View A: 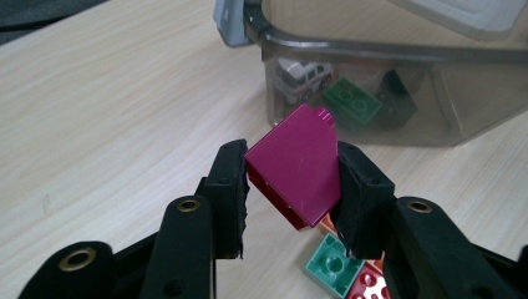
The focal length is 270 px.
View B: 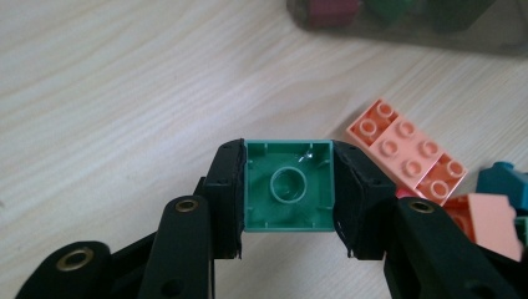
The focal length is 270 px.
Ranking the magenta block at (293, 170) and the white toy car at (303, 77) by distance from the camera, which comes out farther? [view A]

The white toy car is deeper.

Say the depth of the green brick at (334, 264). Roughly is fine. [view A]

The camera is 20 cm from the green brick at (334, 264).

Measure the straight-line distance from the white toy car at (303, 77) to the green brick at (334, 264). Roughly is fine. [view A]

Looks like 13 cm.

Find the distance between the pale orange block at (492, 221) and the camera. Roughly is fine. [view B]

Its depth is about 13 cm.

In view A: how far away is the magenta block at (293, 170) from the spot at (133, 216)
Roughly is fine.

They're about 18 cm apart.

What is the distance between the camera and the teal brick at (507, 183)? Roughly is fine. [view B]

14 cm from the camera.

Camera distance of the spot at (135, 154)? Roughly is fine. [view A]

Approximately 25 cm.

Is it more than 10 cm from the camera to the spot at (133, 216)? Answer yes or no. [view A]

Yes

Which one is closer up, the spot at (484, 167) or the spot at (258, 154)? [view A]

I'd say the spot at (258, 154).

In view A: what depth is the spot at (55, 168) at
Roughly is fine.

The depth is 24 cm.

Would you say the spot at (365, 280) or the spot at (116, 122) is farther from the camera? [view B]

The spot at (116, 122) is further.

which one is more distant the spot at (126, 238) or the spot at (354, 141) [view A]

Looks like the spot at (354, 141).

